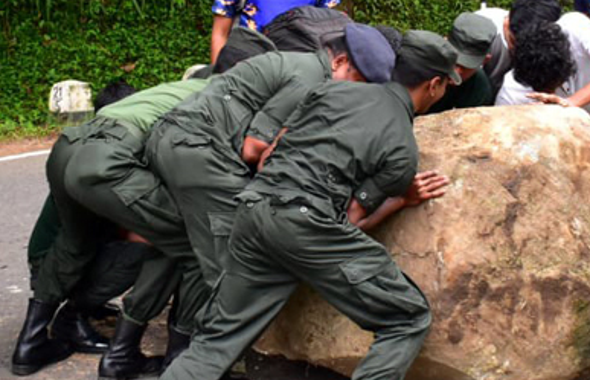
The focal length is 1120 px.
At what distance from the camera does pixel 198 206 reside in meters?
3.99

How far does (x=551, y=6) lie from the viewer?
4743 millimetres

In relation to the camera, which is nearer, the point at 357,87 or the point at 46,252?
the point at 357,87

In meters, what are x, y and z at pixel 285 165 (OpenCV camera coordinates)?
(-0.03, -0.08, 3.69)

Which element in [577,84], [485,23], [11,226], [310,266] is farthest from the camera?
[11,226]

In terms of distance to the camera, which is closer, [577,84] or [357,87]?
[357,87]

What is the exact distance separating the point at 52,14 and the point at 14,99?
1113 mm

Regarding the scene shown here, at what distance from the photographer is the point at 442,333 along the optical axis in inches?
155

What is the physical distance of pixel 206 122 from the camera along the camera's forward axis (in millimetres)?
4092

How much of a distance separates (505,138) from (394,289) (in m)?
0.78

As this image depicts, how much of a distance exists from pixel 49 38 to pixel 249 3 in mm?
6158

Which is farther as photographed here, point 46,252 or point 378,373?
point 46,252

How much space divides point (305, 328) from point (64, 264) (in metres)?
1.03

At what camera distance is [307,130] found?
3.75 m

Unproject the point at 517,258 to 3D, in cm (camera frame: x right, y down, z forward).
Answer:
(77, 24, 398)

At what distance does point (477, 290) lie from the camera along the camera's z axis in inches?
155

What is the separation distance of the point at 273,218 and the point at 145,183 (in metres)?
0.72

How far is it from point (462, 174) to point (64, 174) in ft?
4.88

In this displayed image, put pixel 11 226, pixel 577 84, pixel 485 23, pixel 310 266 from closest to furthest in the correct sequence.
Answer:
pixel 310 266 < pixel 485 23 < pixel 577 84 < pixel 11 226

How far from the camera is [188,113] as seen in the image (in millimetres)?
4109

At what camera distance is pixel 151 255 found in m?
4.47

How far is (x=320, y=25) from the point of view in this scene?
470cm

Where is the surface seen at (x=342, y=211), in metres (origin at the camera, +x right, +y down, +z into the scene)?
(0.15, 0.07, 3.71)
